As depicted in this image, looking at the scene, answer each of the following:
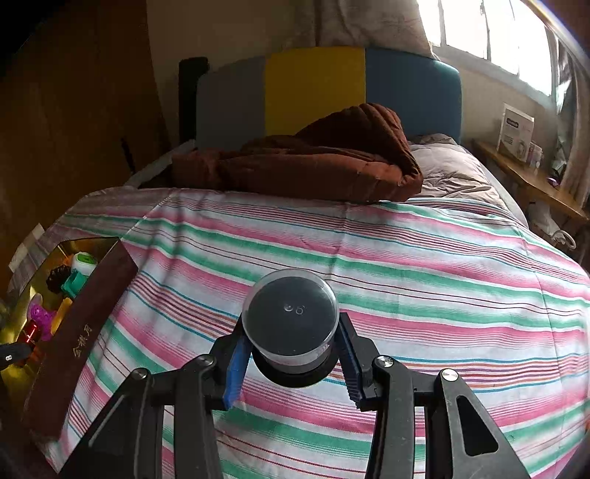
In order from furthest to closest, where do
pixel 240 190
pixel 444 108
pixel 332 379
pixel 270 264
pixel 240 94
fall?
pixel 240 94 > pixel 444 108 > pixel 240 190 > pixel 270 264 > pixel 332 379

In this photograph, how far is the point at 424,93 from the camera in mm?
537

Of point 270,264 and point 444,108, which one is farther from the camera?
point 444,108

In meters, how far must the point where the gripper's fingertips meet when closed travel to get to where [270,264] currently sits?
0.128

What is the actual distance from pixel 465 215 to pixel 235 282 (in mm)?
376

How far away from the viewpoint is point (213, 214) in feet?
1.085

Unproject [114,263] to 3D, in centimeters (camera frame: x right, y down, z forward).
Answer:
(-21.7, 0.7, 21.0)

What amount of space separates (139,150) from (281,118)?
0.929 metres

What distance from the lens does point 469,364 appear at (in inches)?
5.66

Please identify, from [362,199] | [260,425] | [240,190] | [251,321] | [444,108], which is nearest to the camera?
[251,321]

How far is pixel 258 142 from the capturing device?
0.536 metres

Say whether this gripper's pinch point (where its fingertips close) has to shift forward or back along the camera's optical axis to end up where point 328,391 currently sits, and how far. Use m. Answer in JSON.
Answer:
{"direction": "forward", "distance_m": 0.022}

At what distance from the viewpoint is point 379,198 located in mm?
299

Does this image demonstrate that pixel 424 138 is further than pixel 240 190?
Yes

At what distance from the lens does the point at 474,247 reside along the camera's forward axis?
0.808ft

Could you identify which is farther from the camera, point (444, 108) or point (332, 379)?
point (444, 108)

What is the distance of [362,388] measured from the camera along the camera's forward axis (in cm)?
6.6

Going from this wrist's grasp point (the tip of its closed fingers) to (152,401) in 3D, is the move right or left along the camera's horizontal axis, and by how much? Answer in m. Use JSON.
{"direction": "left", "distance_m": 0.051}

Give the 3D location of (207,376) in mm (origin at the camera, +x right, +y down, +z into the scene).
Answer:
(-31, 43, 69)

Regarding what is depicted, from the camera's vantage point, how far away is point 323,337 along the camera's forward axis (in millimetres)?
83

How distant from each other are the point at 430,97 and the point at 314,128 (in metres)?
0.489

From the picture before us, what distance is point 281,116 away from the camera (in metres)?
0.740

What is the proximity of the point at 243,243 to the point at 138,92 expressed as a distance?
1421mm

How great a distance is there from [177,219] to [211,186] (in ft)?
0.358

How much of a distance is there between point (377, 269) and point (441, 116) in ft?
2.460

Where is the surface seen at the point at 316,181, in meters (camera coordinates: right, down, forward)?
(0.033, -0.112, 0.319)

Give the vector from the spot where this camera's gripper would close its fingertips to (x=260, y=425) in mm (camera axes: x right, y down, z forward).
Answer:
(-26, 87, 3)
